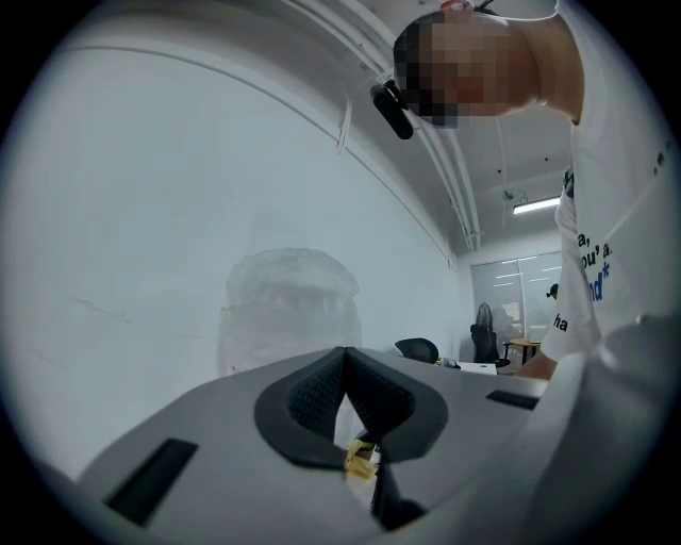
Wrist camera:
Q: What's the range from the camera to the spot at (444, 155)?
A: 119.0 cm
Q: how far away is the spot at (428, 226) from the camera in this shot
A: 174.1 cm
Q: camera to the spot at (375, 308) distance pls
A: 74.7 cm
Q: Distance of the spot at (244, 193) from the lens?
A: 39.3 cm
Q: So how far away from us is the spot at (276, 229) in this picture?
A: 45.3 cm
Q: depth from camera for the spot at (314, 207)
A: 57.0 cm
